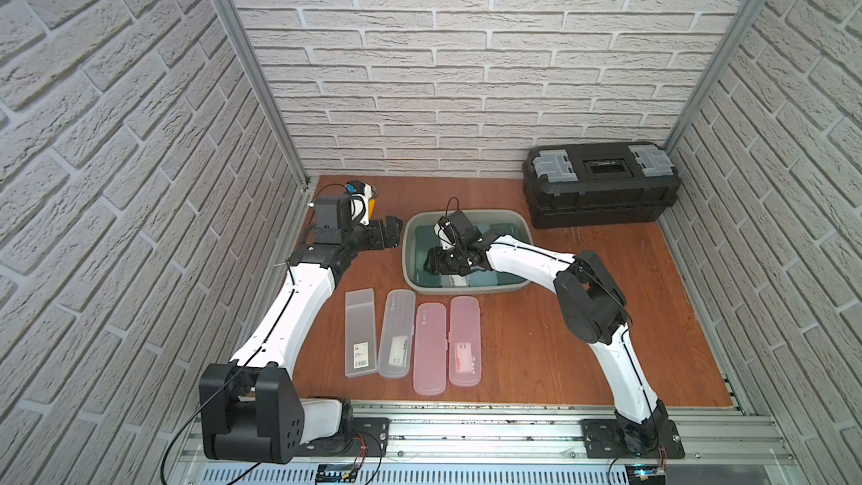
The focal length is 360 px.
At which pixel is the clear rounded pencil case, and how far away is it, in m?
(397, 359), 0.845 m
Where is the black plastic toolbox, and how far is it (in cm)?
(572, 186), 98.6 cm
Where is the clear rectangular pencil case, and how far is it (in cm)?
(360, 343), 86.4 cm
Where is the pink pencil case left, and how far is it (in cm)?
(430, 367), 84.1 cm
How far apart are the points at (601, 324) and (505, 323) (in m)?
0.382
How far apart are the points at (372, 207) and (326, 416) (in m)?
0.658
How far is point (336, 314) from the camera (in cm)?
93.0
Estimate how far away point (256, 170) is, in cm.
99.3
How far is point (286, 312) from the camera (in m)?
0.490
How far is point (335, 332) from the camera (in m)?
0.904
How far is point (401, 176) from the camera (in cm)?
125.0
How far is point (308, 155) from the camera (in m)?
1.191
